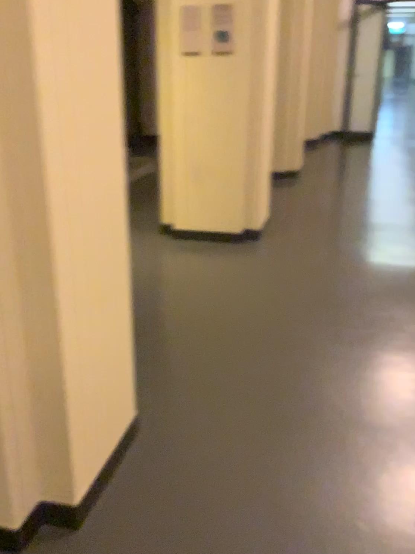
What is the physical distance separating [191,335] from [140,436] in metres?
0.94

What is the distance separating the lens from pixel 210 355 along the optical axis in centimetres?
301

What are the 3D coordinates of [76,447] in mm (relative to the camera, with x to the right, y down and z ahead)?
(-411, 536, 1879)

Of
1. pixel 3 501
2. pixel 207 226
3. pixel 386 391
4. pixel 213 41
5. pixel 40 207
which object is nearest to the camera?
pixel 40 207

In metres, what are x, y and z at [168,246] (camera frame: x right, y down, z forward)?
(-0.30, -0.24, 4.69)

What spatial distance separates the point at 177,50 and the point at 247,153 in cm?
89

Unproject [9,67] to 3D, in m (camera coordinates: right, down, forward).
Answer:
(-0.47, -0.50, 1.44)

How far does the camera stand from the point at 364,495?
2.06 meters

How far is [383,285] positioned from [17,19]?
10.0 ft

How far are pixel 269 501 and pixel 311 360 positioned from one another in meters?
1.05

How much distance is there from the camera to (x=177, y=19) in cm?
431

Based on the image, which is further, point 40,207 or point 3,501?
point 3,501

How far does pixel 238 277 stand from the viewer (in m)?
4.07

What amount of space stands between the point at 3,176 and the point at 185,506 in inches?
47.3

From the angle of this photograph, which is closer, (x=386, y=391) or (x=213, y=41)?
(x=386, y=391)

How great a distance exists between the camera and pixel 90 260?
1.95 meters

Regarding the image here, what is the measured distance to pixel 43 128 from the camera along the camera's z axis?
1526 millimetres

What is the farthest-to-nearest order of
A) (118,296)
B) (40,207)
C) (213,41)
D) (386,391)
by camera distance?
(213,41) > (386,391) > (118,296) > (40,207)

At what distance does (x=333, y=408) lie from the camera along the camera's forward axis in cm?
256

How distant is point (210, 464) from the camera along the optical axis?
219cm

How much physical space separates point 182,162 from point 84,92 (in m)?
2.84

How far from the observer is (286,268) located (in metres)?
4.24
